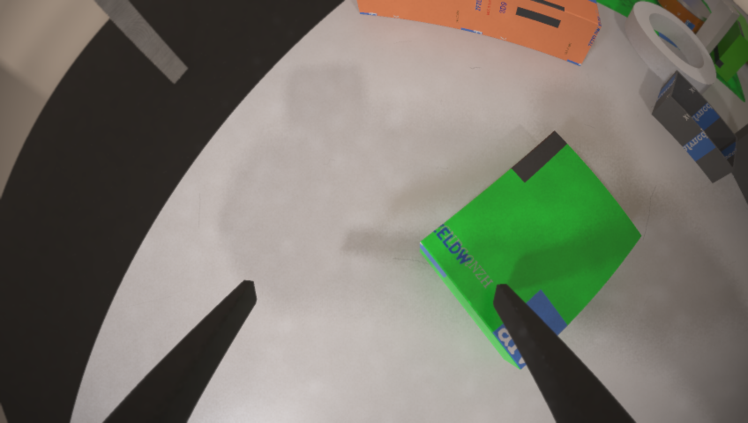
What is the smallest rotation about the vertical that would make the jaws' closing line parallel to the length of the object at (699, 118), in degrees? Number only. 45
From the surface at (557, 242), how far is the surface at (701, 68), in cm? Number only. 27.9
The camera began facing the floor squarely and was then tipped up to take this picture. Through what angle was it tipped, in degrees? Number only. 18
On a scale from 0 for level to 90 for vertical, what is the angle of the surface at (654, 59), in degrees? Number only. 90
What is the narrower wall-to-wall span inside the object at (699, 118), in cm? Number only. 4.3
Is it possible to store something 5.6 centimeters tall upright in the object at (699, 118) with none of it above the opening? No
